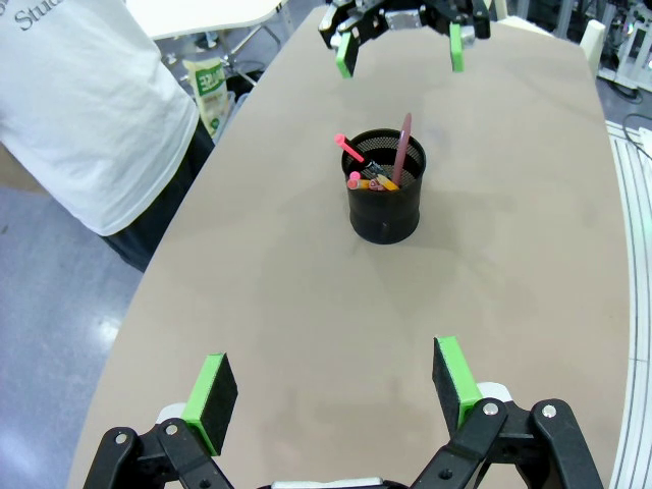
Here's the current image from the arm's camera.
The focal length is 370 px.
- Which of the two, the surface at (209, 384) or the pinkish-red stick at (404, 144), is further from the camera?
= pinkish-red stick at (404, 144)
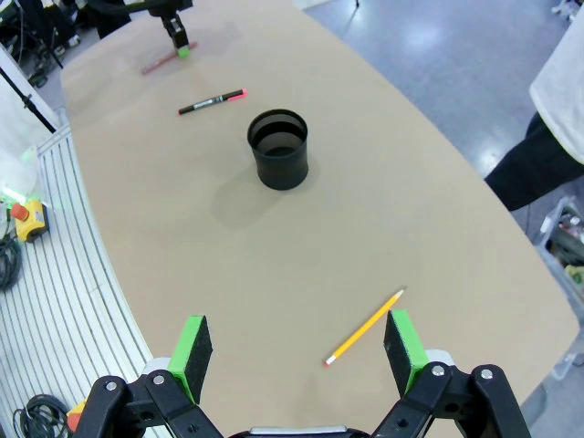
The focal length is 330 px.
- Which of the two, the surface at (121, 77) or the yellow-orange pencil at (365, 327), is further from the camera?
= surface at (121, 77)
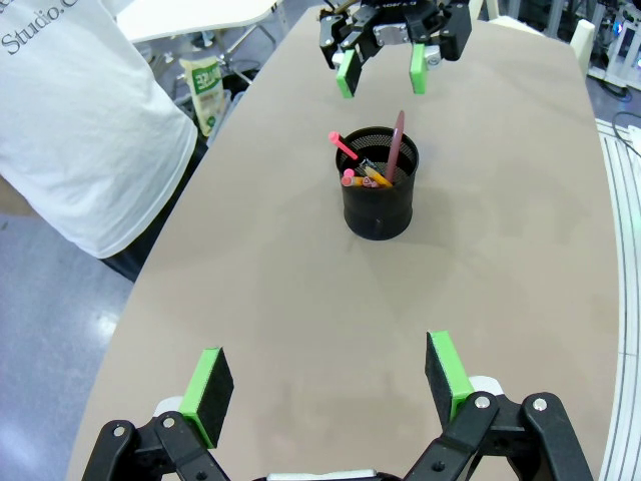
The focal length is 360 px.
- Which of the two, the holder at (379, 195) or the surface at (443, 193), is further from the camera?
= surface at (443, 193)
